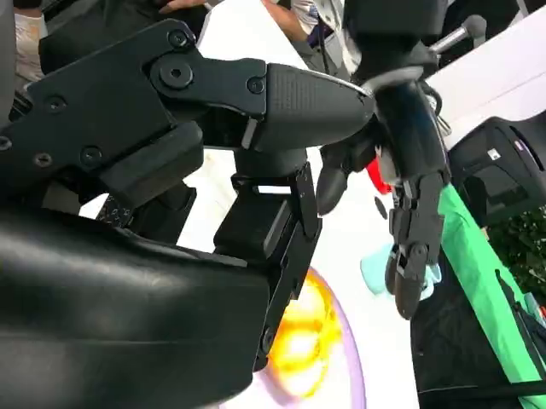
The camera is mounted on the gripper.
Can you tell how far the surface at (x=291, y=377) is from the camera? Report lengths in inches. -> roughly 10.5 inches
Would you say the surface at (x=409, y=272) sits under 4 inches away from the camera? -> no
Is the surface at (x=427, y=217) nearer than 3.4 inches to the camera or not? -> no
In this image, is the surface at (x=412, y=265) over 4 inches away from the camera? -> yes
